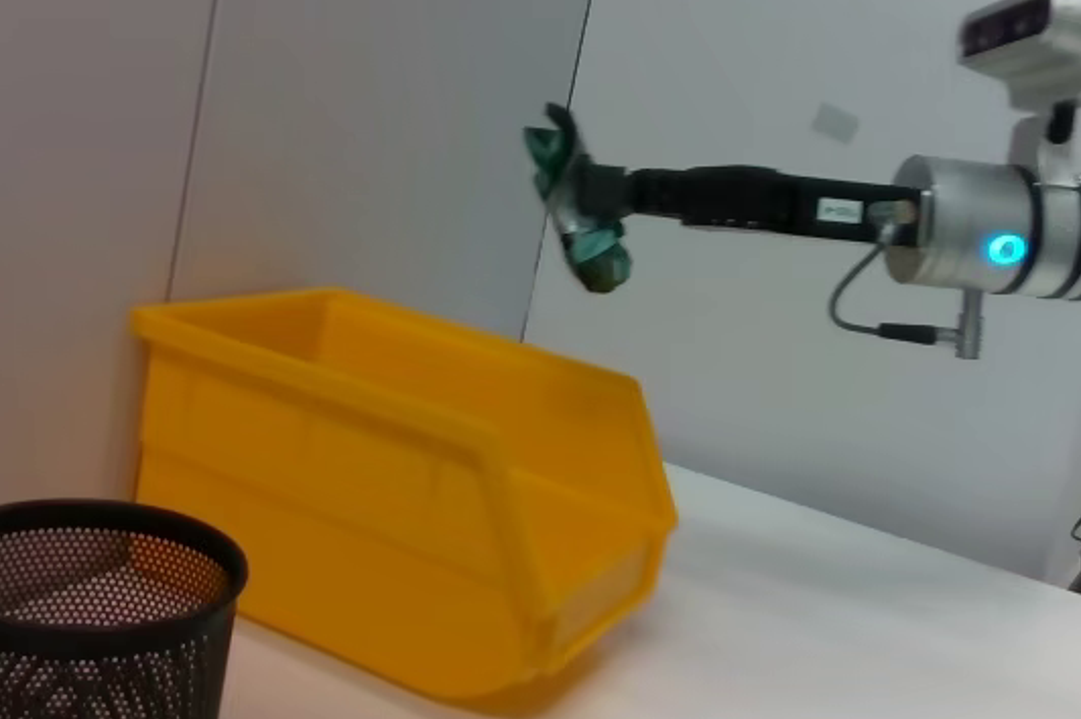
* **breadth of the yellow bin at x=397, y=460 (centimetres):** 23.8
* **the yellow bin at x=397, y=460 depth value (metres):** 0.485
